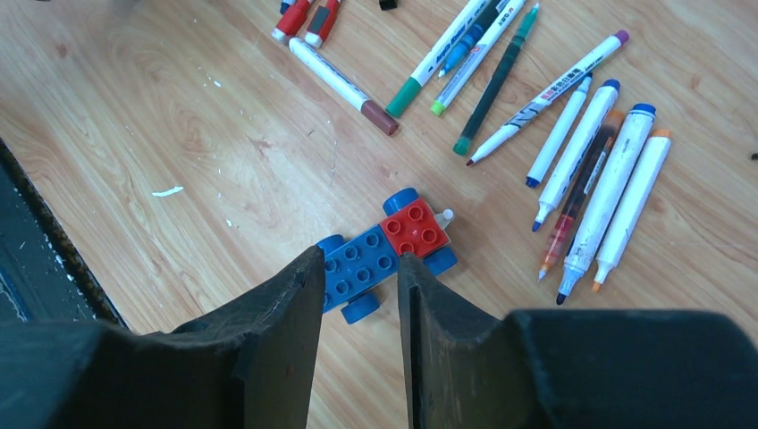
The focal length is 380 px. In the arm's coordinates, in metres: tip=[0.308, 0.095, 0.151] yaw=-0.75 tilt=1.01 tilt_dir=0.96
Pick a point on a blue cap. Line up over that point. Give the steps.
Blue cap: pixel (640, 106)
Where the gripper would land: (408, 258)
Error right in the picture ≈ 0.153 m
Error up in the picture ≈ 0.094 m
Picture right, in the arm's axes = (cos(yaw), sin(yaw)) = (cos(-0.75), sin(-0.75)) = (0.732, -0.682)
Picture up, in the arm's axes = (-sin(yaw), cos(yaw)) = (0.682, 0.732)
Move = error right × picture right + error up × picture up = 0.153 × (0.732, -0.682) + 0.094 × (0.682, 0.732) = (0.176, -0.036) m
Target = tip + move = (0.308, 0.095) + (0.176, -0.036) = (0.484, 0.059) m
Length of the move = √(0.176² + (-0.036)²) = 0.180 m
Lined up to begin with (within 0.02 m)? 0.180 ≥ 0.02, so no
